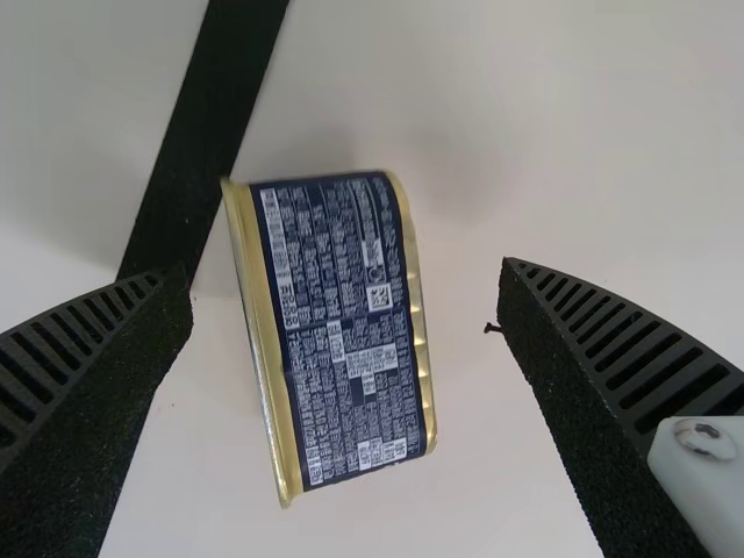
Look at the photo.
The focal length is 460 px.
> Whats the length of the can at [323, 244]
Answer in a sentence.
I'd guess 8.4 cm.
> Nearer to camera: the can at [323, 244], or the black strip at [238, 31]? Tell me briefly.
Looks like the can.
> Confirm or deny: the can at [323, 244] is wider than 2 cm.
yep
